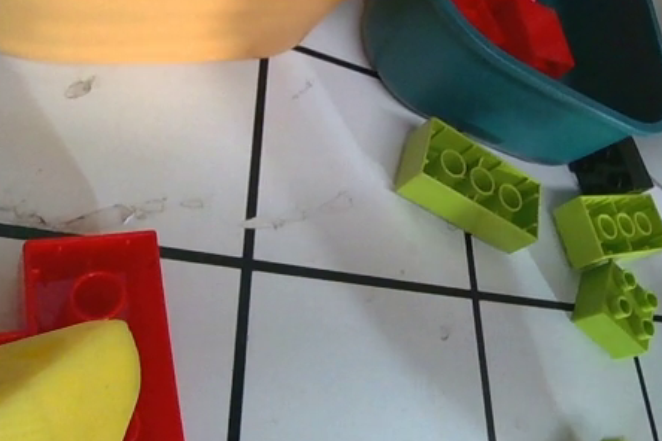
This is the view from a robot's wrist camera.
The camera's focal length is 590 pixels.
To slide the green brick at (616, 307) away from the centre of the photo, which side of it should you push on, left or right?
left

If someone pokes the left side of the long green lego at (451, 176) from the camera's perspective, does it slide farther or closer with respect to the green brick at (616, 307)?
closer

If the screen darkens row by row starting at the top, which of the long green lego at (451, 176) or the green brick at (616, 307) goes dark first?
the long green lego

